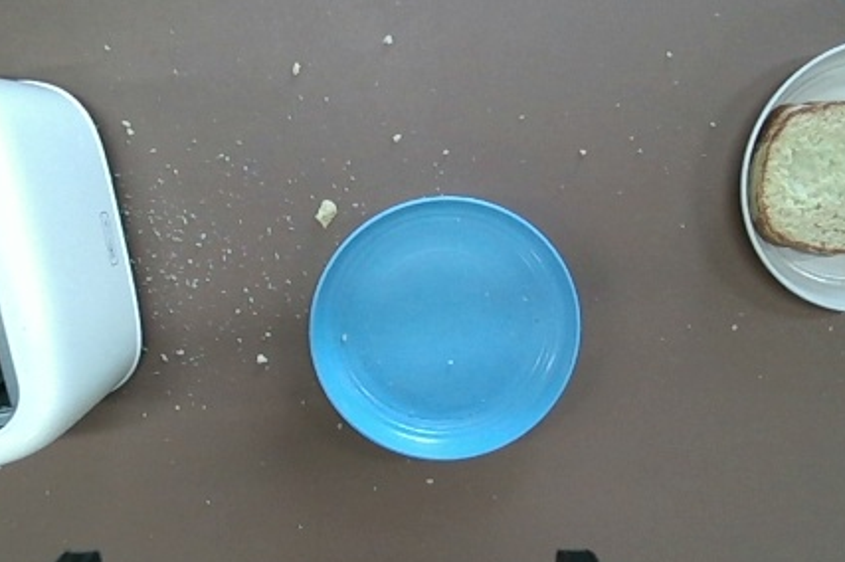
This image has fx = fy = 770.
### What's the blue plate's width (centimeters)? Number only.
20

